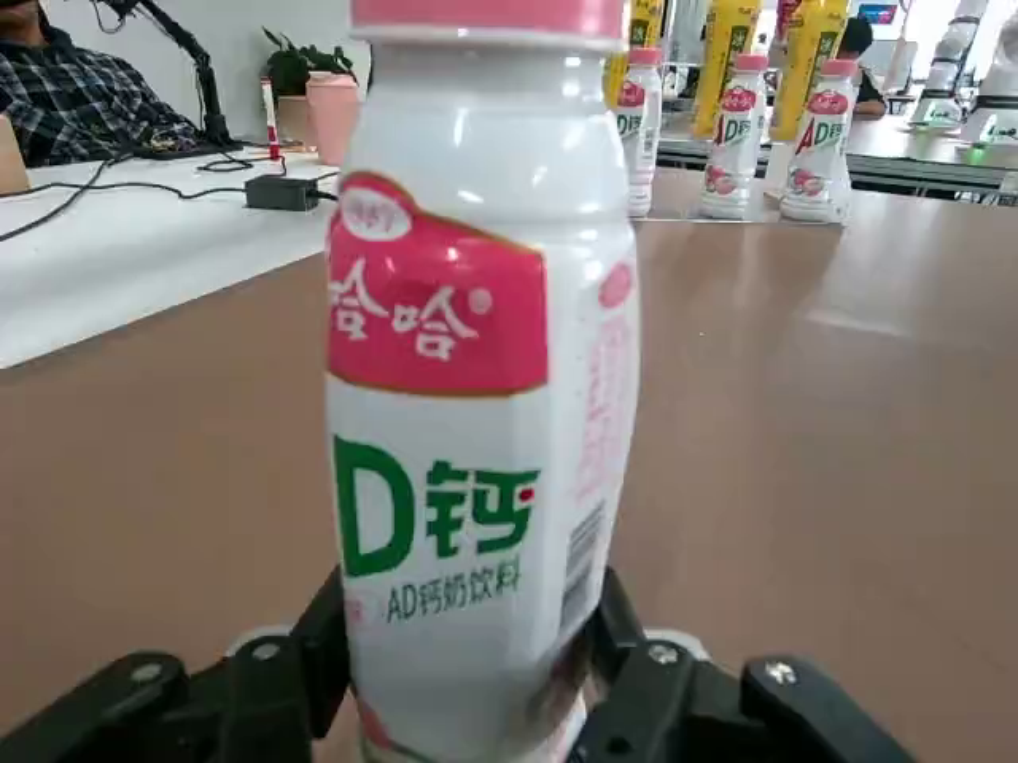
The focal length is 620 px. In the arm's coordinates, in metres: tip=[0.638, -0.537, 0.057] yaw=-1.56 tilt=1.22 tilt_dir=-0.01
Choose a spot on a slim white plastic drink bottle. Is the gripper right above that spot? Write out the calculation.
Slim white plastic drink bottle: pixel (482, 382)
Spot straight below the gripper: (476, 735)
Gap right in the image ≈ 0.003 m
Gap up in the image ≈ -0.042 m (as if seen from straight overhead; perspective puts the point's pixel above the landing spot)
Image right, in the arm's axes = (cos(yaw), sin(yaw)) = (cos(-1.56), sin(-1.56)) = (0.011, -1.000)
Image up, in the arm's axes = (-sin(yaw), cos(yaw)) = (1.000, 0.011)
Move = gap right · image right + gap up · image up = 0.003 · (0.011, -1.000) + (-0.042) · (1.000, 0.011) = (-0.042, -0.003) m
Goal = tip + move = (0.638, -0.537) + (-0.042, -0.003) = (0.596, -0.540) m
Distance to move = √((-0.042)² + (-0.003)²) = 0.042 m
Lined up (within 0.02 m)? 0.042 ≥ 0.02, so no
